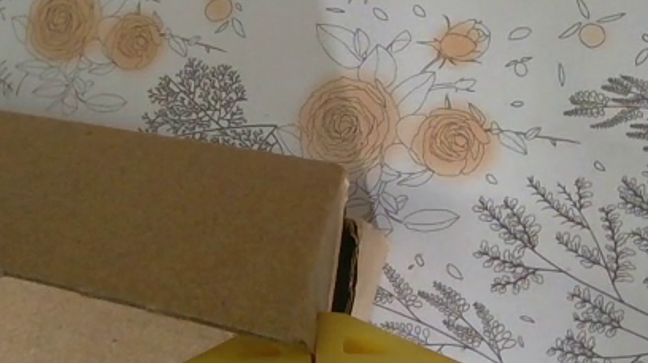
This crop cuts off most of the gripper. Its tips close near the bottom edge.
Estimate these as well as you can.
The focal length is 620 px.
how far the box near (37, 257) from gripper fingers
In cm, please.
roughly 4.2 cm
